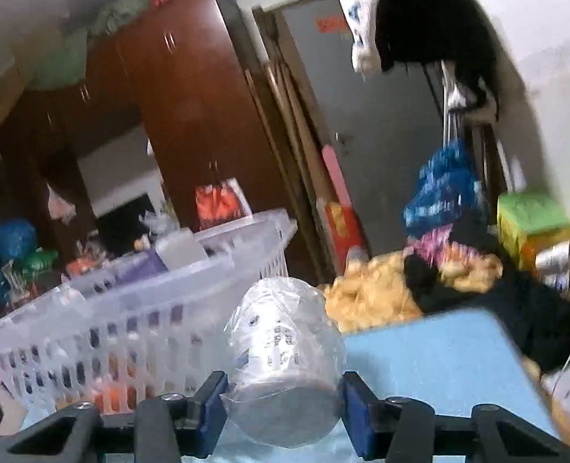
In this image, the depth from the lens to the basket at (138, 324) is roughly 0.23 m.
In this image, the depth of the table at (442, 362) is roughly 0.27 m.
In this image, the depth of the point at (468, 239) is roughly 1.10 m.
